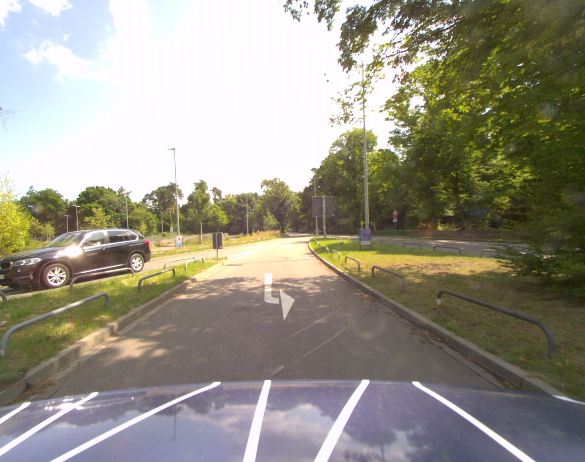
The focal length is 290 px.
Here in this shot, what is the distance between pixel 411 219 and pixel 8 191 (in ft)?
139

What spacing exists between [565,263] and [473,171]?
28.8m

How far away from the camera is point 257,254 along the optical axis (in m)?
18.4

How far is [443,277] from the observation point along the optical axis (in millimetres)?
7880

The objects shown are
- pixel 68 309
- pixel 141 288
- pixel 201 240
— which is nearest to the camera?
pixel 68 309

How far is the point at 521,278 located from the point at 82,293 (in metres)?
9.22

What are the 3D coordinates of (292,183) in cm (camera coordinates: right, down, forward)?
(-47, -1131, 6966)

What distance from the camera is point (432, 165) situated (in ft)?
101

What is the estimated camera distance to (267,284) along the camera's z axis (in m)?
8.25

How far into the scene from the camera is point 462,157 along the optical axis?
28549mm

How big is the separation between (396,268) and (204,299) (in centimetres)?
647

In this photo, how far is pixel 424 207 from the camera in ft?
128

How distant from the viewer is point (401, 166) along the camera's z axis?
38.9 metres

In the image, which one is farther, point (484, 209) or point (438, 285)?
point (484, 209)

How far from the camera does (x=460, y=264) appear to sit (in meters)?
10.1

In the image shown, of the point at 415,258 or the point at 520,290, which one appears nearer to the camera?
the point at 520,290

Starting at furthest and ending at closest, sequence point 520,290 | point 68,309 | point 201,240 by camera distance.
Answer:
point 201,240 > point 520,290 > point 68,309

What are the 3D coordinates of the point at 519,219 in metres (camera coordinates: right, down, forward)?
(4.18, -0.20, 5.77)

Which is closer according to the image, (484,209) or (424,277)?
(424,277)

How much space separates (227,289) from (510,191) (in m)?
30.7

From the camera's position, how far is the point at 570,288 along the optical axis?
5073 mm

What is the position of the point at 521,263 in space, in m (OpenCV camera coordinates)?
(4.14, 0.60, 5.67)

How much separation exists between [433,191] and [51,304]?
40.8 meters
